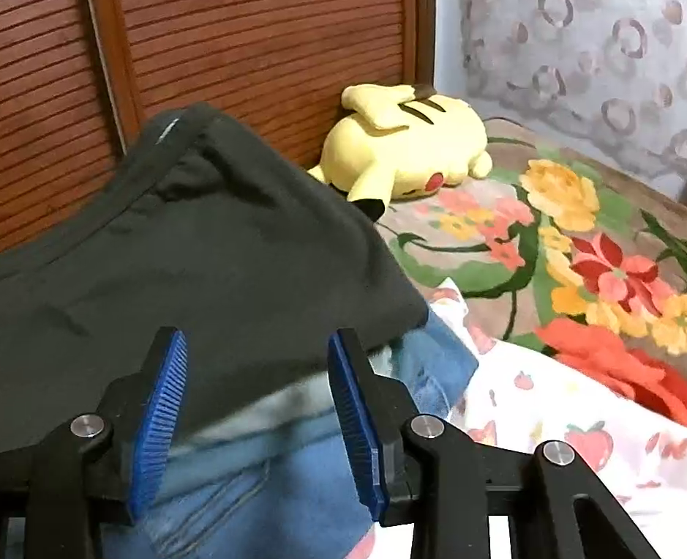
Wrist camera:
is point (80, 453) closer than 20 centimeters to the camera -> yes
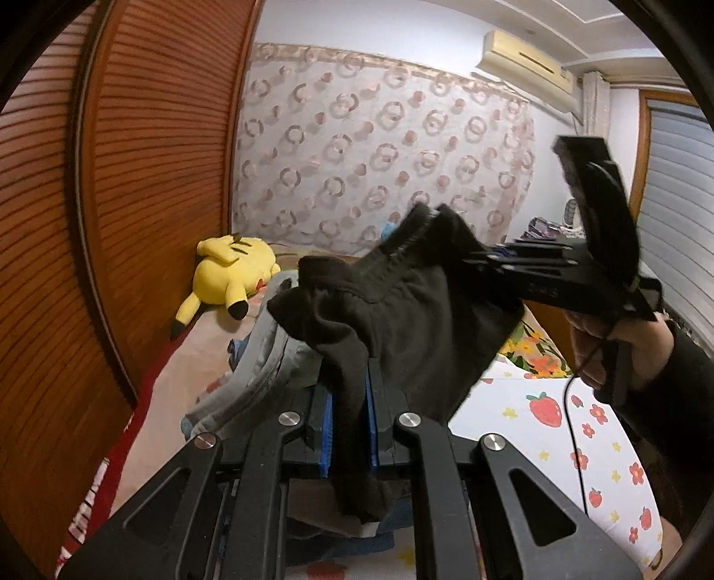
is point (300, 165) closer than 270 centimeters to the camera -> yes
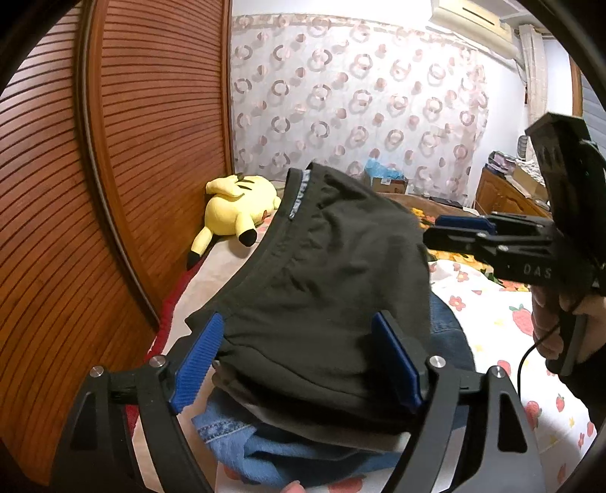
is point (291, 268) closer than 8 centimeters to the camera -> no
